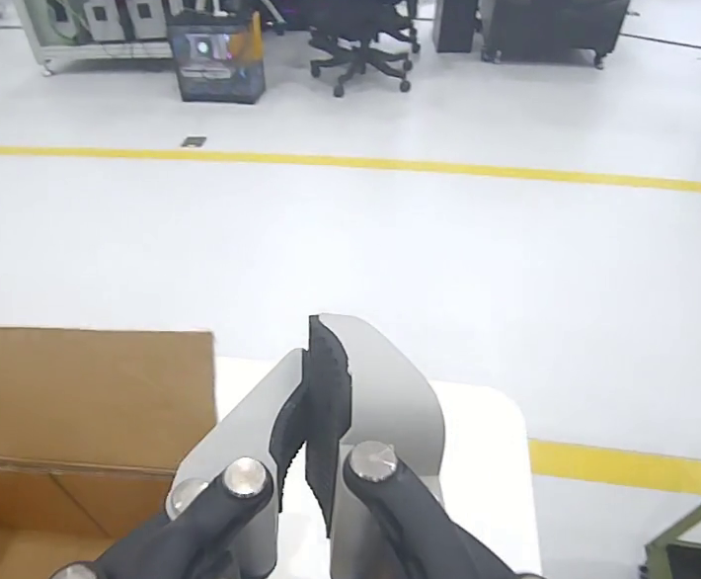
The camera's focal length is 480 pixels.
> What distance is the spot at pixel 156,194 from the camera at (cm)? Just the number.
214.1
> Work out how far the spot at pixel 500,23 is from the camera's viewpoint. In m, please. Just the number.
3.269
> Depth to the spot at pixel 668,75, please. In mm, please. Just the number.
3342
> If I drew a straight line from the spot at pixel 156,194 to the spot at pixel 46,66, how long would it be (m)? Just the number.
2.078
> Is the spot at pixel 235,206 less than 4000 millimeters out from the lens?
Yes
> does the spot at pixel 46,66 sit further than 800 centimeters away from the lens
No
